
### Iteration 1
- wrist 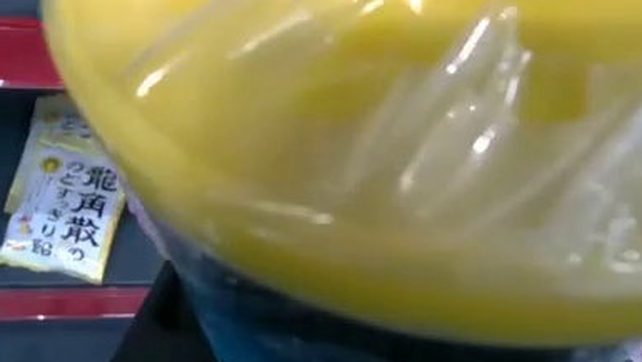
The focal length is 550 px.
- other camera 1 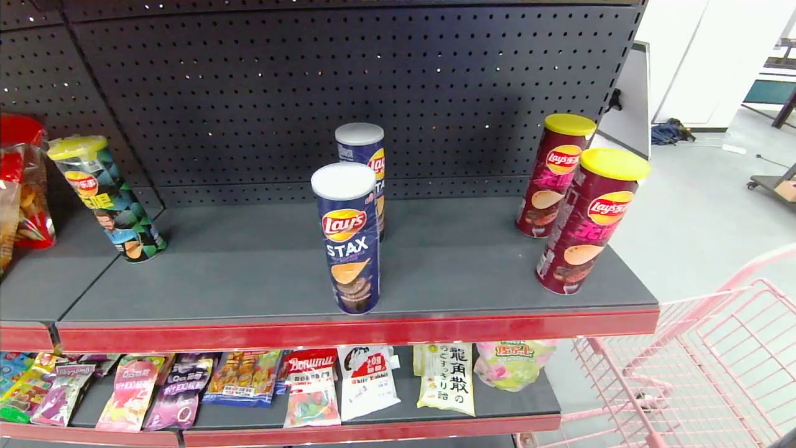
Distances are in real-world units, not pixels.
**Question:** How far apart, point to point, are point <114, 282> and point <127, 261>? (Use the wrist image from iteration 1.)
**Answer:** 3.0 centimetres


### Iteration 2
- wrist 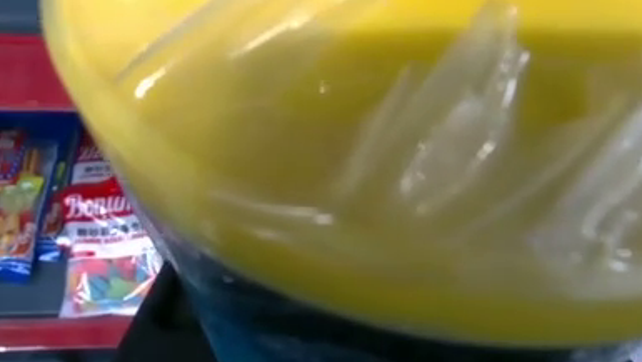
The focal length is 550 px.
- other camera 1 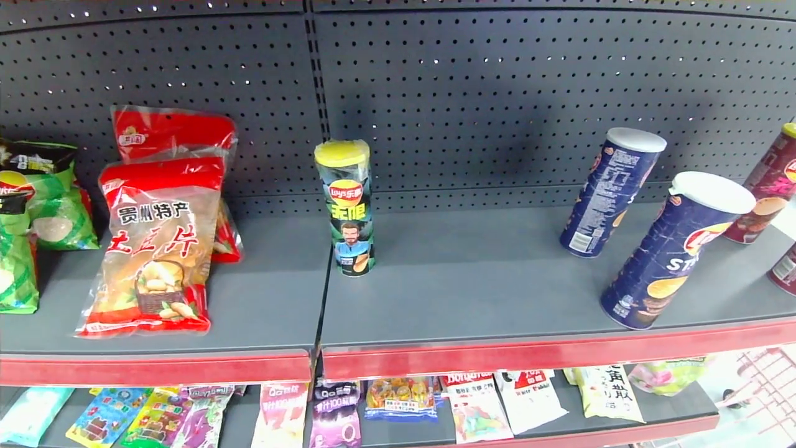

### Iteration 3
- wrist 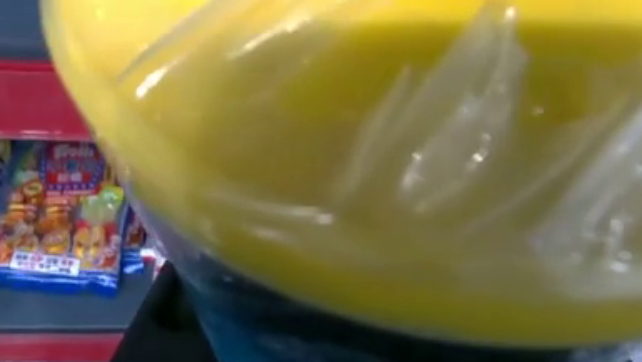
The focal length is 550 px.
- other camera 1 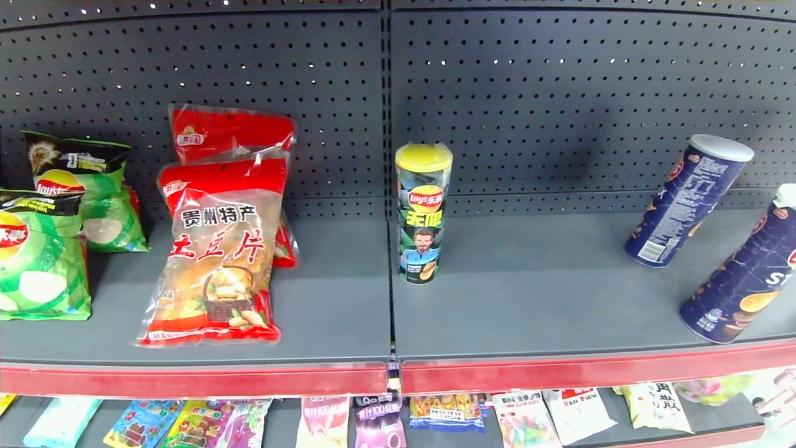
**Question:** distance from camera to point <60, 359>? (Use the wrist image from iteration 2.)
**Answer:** 94.5 centimetres

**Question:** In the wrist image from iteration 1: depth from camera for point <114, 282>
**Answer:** 65.5 centimetres

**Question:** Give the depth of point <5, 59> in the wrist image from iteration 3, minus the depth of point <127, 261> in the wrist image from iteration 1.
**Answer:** -40.5 centimetres

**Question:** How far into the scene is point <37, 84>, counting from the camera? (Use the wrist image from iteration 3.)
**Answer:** 26.4 centimetres

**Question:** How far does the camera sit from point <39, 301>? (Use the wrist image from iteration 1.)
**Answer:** 64.2 centimetres

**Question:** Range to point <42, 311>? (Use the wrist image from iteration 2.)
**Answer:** 60.9 centimetres

